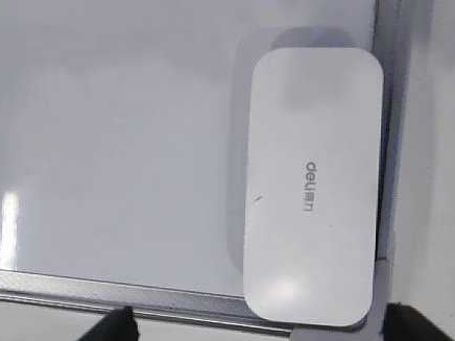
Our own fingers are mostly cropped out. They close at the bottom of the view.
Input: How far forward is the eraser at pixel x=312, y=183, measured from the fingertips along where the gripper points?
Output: 12.9 cm
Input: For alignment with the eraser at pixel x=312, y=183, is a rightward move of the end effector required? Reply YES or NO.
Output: YES
